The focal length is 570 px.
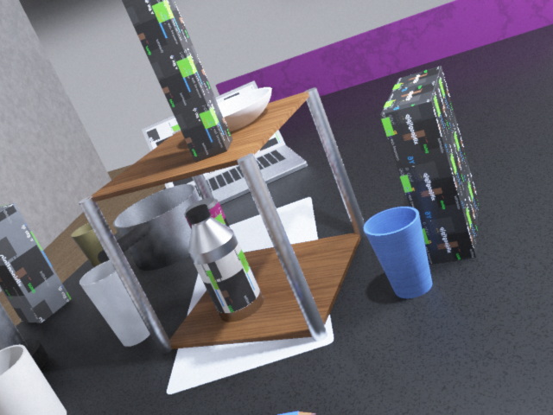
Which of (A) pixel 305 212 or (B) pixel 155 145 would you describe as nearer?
(A) pixel 305 212

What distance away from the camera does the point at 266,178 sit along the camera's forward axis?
1265 mm

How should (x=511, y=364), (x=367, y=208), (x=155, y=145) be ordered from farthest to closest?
(x=155, y=145), (x=367, y=208), (x=511, y=364)

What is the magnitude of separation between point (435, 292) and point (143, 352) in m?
0.407

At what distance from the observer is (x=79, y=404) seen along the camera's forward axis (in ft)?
2.415

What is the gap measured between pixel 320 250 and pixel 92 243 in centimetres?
51.0

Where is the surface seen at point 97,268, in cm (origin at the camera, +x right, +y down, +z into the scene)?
(-26.3, 8.9, 83.4)

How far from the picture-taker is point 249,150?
612 mm

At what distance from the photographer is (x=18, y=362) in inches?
26.33

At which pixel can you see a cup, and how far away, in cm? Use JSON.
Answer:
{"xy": [114, 303], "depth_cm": 79.3}

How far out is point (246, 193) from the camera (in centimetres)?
125.7

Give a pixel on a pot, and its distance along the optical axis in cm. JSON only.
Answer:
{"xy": [157, 232], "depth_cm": 102.2}

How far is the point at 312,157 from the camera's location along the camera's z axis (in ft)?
4.325

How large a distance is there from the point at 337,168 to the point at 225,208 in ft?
1.483

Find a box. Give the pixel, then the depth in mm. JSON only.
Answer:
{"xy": [18, 263], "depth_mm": 1003}

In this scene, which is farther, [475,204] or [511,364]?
[475,204]

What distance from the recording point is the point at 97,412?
0.703 m

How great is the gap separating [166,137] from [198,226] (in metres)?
0.794

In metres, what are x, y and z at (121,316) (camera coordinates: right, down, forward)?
(-0.218, 0.153, 0.802)

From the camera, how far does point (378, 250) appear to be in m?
0.658
